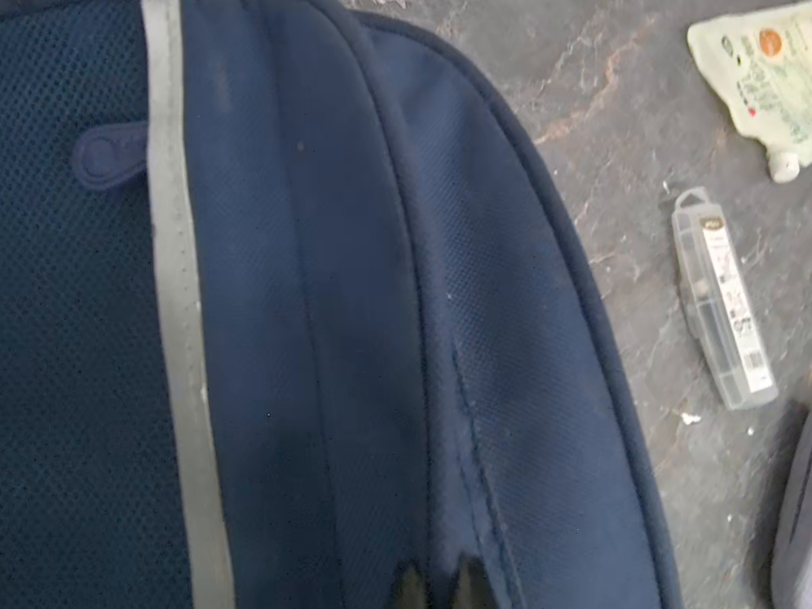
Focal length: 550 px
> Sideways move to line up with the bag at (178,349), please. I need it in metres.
About 0.057 m to the left.
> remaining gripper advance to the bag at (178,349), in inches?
1.6 in along the approach axis.
